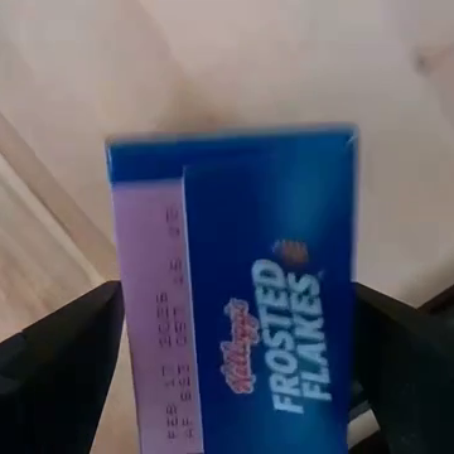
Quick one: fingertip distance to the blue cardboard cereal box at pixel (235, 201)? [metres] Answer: Looks like 0.045 m.
